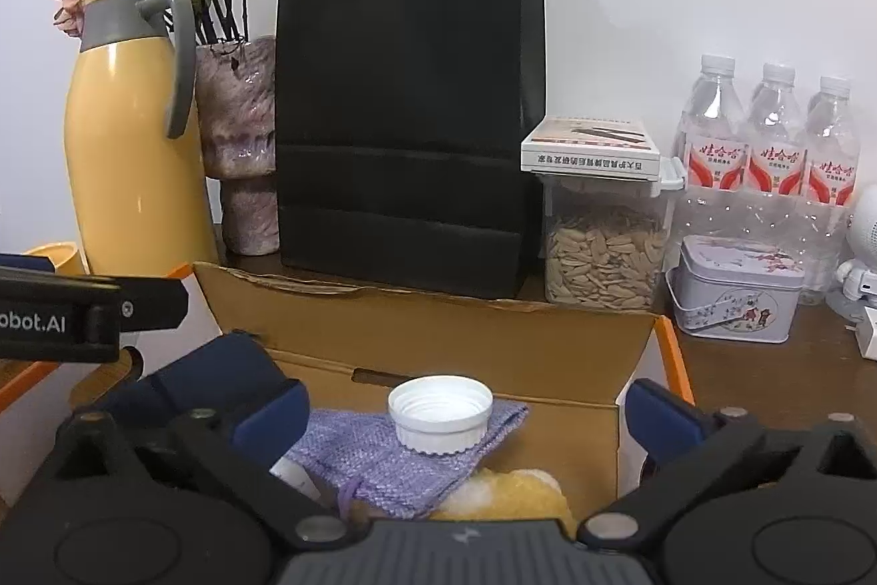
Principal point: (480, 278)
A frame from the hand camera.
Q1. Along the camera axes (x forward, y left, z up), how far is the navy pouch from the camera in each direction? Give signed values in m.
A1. [0.243, 0.142, -0.063]

